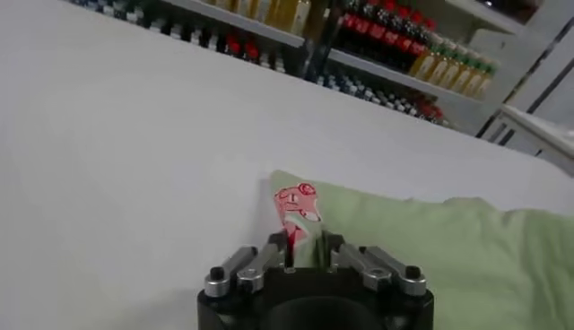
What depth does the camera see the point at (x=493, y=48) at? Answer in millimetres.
1474 mm

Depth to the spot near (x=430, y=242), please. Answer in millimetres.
293 mm

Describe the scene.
A black gripper is at a light green fabric item lying on a white surface. Behind it are shelves lined with many bottles, some with red caps and some holding yellowish liquid. The view is tilted and a bit blurry.

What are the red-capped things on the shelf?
They are bottles of a dark drink.

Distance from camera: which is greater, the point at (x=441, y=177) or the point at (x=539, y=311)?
The point at (x=441, y=177)

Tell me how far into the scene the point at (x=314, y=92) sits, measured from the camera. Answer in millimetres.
515 mm

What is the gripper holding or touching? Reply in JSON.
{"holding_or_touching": "light green cloth with a pink and red printed patch"}

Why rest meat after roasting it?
Resting lets the juices settle back into the meat, so less runs out when you cut it.

